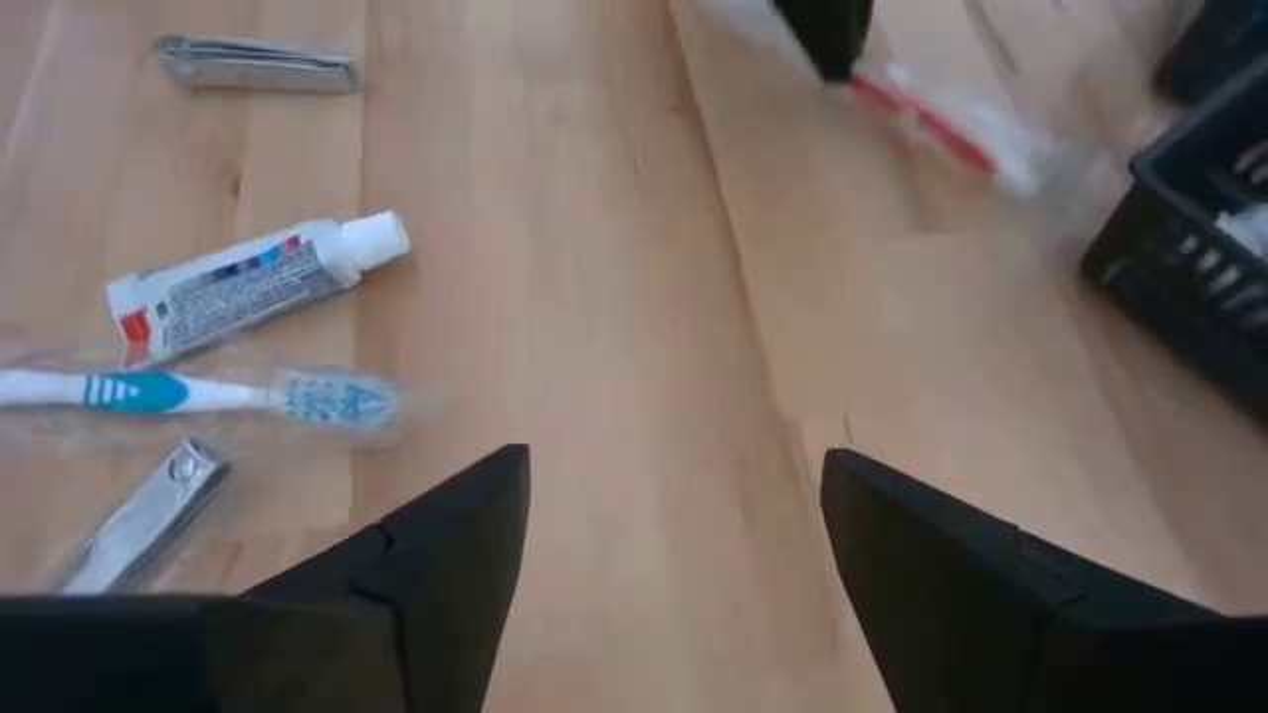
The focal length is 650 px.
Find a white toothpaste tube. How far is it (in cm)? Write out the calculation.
Location: (183, 305)
Endpoints: (118, 326), (409, 240)
Size in pixels = sqrt((409 - 118)**2 + (326 - 240)**2) = 303 px
Actual size ~ 10.2 cm
Distance = focal length * actual size / size in pixels = 650 * 10.2 / 303 = 21.9 cm
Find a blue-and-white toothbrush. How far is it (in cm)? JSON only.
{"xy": [341, 399], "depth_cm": 19.4}
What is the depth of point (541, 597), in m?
0.187
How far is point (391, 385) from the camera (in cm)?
20.6
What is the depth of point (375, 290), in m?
0.228
